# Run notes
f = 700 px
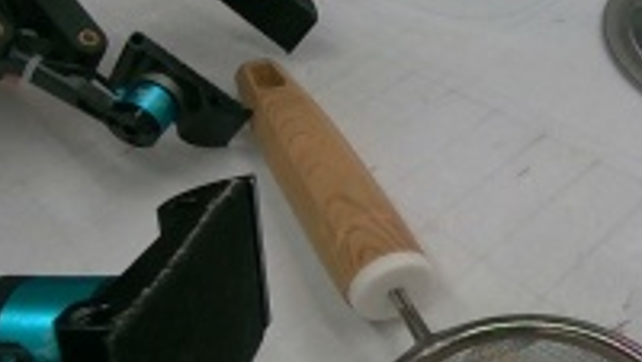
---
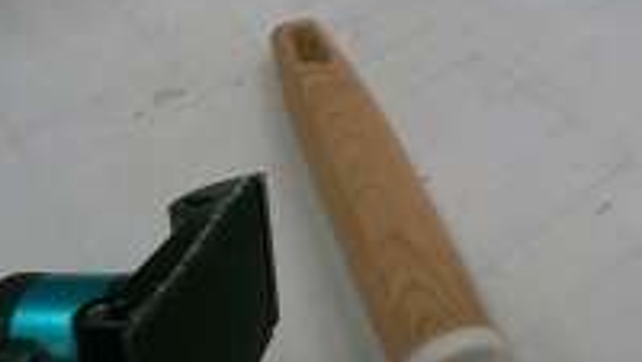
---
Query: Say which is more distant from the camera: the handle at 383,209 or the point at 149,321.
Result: handle at 383,209
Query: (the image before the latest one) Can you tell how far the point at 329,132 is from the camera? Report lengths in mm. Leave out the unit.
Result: 196
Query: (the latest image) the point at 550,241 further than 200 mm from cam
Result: Nope.
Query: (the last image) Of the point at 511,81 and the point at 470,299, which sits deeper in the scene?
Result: point at 511,81
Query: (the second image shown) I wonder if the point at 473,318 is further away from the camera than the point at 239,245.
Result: Yep.
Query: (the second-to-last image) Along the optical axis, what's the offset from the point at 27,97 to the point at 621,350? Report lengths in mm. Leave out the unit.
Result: -154
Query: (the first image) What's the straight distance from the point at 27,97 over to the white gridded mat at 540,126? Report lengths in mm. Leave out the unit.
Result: 196
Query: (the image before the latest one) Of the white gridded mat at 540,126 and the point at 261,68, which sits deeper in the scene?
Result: point at 261,68
